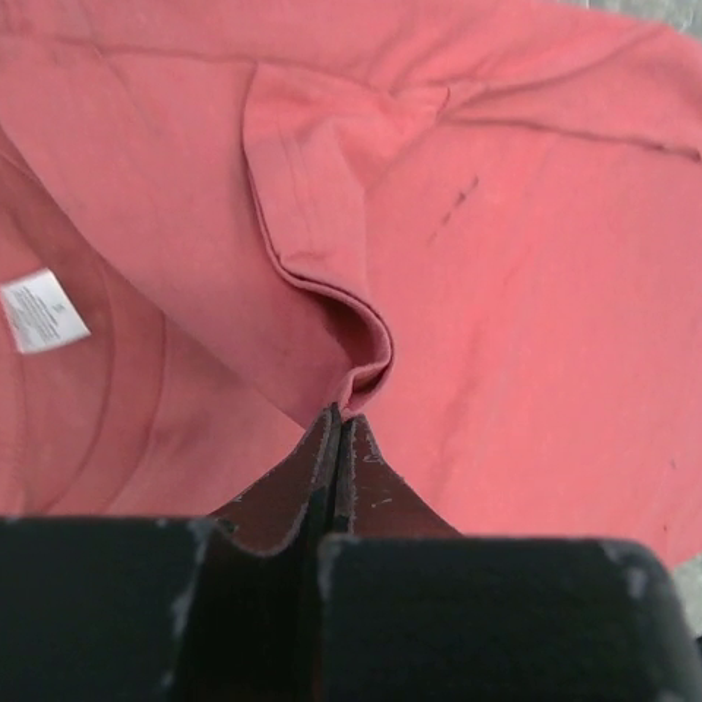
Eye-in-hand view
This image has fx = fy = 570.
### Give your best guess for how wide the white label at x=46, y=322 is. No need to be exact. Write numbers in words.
twenty-three millimetres

